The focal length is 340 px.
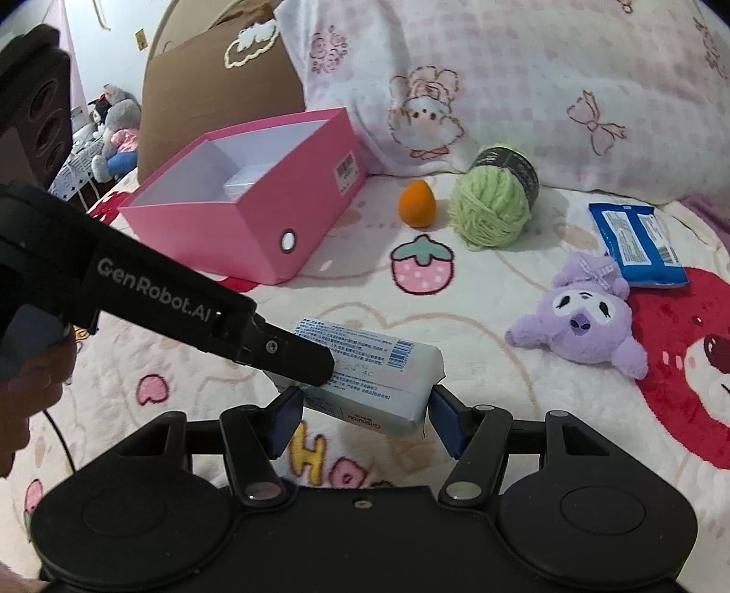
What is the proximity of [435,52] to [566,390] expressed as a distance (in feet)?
1.196

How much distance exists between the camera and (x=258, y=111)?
0.472 meters

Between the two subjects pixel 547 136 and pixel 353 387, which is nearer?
pixel 353 387

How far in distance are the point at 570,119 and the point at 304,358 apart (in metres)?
0.340

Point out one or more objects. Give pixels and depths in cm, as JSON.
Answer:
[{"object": "pink box", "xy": [256, 201], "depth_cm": 24.6}]

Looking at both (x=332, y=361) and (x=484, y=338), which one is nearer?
(x=332, y=361)

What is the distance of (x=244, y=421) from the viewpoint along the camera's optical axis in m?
0.081

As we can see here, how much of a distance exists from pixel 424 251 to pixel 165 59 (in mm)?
795

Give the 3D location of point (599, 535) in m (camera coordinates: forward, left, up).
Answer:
(0.036, -0.038, -0.035)

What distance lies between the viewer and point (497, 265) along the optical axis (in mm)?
261

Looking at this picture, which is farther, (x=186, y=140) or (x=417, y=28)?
(x=186, y=140)

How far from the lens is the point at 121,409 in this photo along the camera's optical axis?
0.250m

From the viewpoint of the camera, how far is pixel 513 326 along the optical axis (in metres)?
0.212

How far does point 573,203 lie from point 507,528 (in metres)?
0.337

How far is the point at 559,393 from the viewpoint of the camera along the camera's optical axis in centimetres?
18.6

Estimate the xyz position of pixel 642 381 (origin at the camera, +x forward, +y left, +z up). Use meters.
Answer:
(0.167, -0.187, -0.044)

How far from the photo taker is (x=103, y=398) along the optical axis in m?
0.262

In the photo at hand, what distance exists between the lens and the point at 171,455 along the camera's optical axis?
0.061 meters
